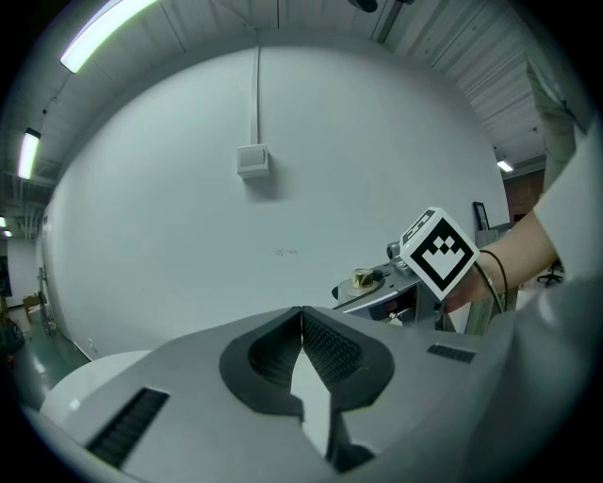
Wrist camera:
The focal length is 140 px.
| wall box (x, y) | (252,159) |
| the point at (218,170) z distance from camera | 39 centimeters |
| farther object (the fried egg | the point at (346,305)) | not visible |
